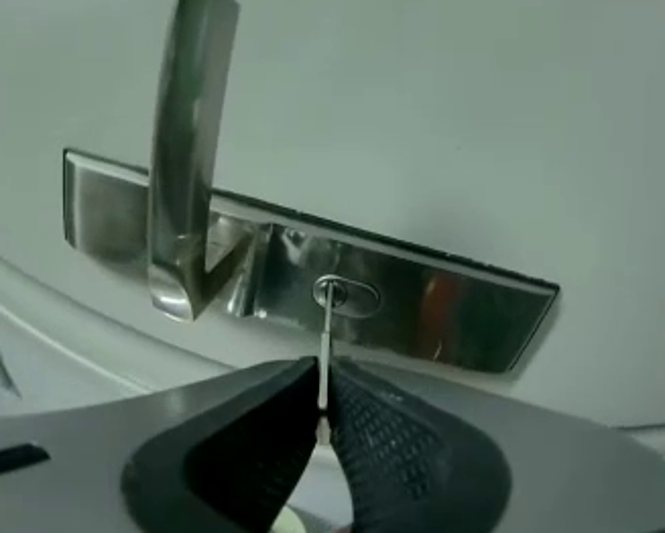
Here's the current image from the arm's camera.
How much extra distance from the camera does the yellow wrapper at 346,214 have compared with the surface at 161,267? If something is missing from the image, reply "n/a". n/a
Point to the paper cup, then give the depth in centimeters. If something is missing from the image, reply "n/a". n/a
How far does the camera sit from the surface at 340,328? 18.1 cm
From this vantage point, how far off is the surface at 167,112? 8.0 cm
Give a pixel on a shiny metal lock plate, and its distance along the optical axis in centimeters. If something is missing from the image, reply "n/a". 464,308, 17.0 cm
Along the viewing direction, how far away is the lever handle at 190,133? If something is missing from the image, reply "n/a". 8.7 cm
